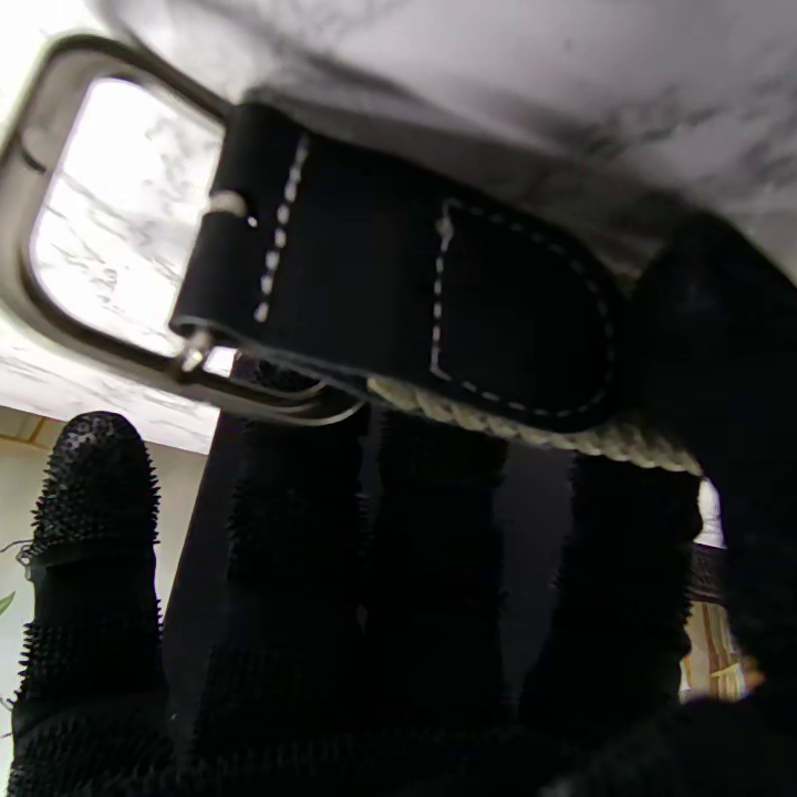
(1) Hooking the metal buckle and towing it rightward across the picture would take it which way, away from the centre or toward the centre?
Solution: toward the centre
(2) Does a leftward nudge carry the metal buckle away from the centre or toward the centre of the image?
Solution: away from the centre
